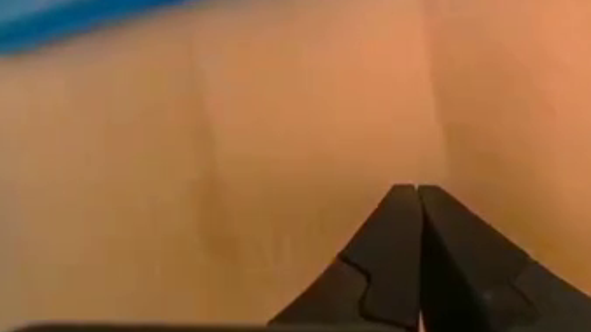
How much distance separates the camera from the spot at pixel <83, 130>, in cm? approx. 12.2 cm
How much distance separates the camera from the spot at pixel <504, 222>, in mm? approx. 109 mm
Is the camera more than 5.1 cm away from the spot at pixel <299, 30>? yes
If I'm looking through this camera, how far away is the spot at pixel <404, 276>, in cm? approx. 7.2 cm
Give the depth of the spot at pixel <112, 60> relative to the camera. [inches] approx. 4.7 in
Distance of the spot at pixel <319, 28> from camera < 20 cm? yes
